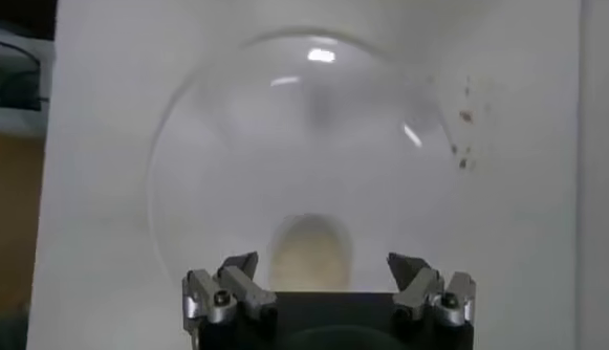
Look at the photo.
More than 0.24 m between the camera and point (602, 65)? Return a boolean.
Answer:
True
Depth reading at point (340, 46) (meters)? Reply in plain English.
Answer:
Point (340, 46) sits 0.348 m from the camera.
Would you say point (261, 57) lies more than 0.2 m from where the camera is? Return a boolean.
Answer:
True
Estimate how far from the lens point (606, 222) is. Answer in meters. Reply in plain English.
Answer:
From where the picture was taken, point (606, 222) is about 0.384 m away.
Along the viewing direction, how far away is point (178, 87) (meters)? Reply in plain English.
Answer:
Point (178, 87) has a depth from the camera of 0.356 m.
